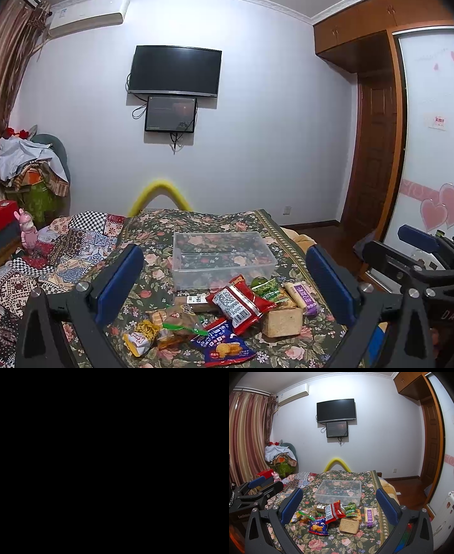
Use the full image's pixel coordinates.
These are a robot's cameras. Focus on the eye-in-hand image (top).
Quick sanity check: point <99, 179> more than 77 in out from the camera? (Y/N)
N
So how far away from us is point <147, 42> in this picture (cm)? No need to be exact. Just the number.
125
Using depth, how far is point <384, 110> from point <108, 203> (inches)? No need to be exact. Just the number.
116
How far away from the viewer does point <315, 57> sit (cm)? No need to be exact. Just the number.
167
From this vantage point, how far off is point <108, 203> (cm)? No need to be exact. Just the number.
150
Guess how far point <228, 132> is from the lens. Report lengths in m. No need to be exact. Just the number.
1.65
